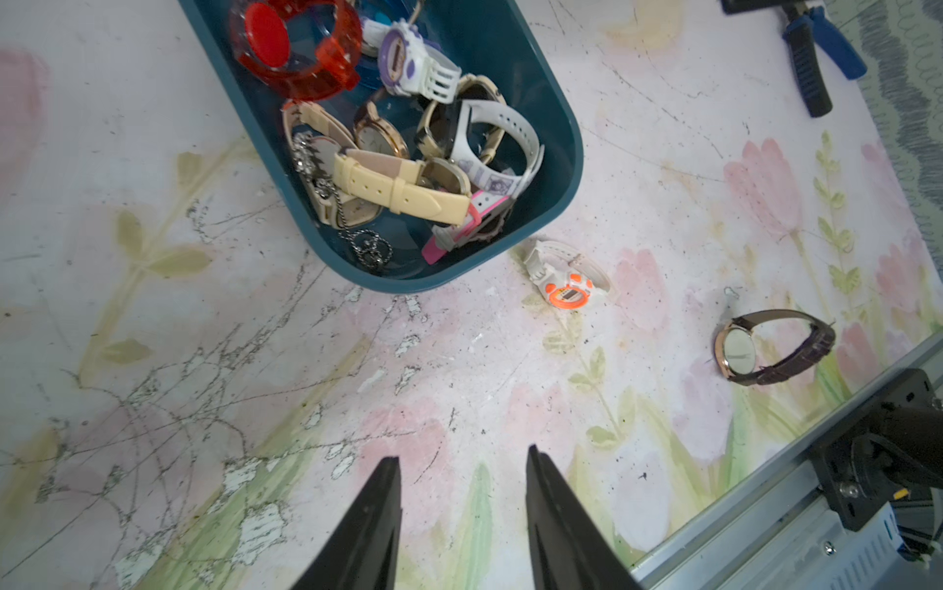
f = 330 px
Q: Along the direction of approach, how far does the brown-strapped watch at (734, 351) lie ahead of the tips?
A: 16.8 centimetres
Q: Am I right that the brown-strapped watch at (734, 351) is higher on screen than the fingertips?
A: Yes
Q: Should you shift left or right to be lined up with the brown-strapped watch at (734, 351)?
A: Right
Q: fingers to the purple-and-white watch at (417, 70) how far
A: 17.9 centimetres
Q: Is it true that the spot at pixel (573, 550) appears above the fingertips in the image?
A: No
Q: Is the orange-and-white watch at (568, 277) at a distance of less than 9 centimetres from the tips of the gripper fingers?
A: No
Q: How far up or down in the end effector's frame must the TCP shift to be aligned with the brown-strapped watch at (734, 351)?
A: 8.7 centimetres down
